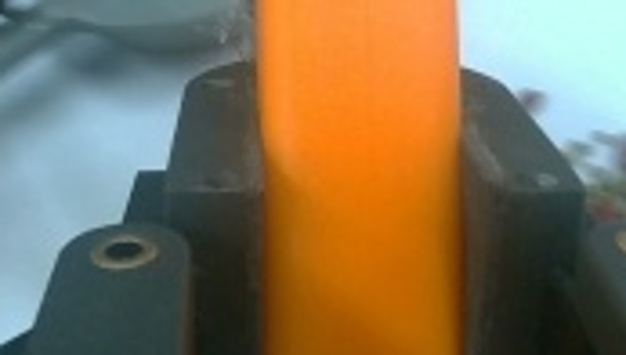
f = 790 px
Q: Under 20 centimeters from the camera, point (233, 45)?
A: No.
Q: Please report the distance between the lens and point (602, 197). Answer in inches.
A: Approx. 10.5 inches.
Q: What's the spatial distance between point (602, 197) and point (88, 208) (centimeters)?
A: Approx. 19.3 centimeters.
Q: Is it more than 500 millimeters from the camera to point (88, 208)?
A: No.
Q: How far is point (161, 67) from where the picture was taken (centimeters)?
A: Approx. 36.9 centimeters.
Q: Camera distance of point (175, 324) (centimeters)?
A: Approx. 6.2 centimeters.
